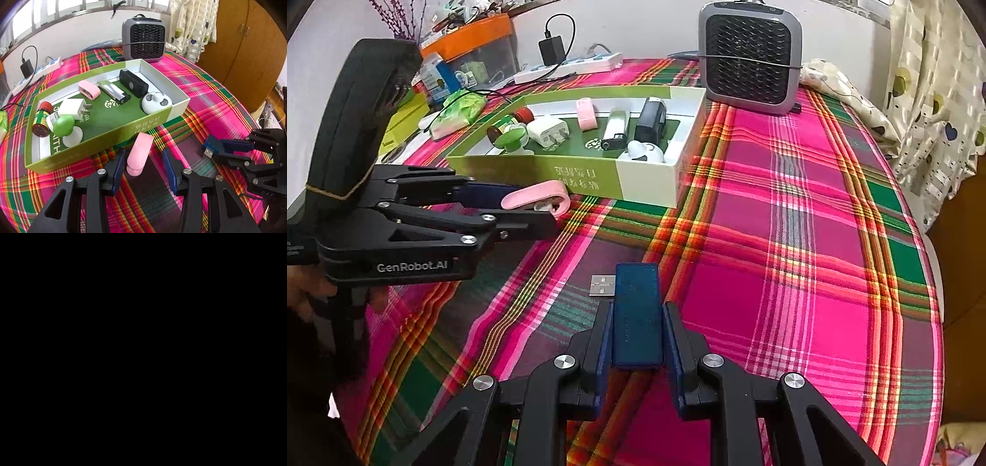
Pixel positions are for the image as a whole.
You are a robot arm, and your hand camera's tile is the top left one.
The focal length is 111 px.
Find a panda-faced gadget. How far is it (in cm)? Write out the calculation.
Pixel: (156, 103)
Edge pixels: (142, 106), (168, 96)
Size in the image = √((168 - 142)² + (106 - 96)²) = 28 px
True size ≈ 4.1 cm
Distance = focal length × true size / size in the image = 111 × 4.1 / 28 = 16.3 cm
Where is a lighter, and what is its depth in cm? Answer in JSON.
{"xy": [112, 91], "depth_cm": 17.6}
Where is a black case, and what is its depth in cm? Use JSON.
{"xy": [133, 83], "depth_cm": 17.3}
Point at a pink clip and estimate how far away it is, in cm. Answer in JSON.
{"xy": [139, 154], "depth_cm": 11.0}
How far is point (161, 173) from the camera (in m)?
0.12
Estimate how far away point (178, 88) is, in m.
0.15
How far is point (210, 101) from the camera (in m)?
0.20
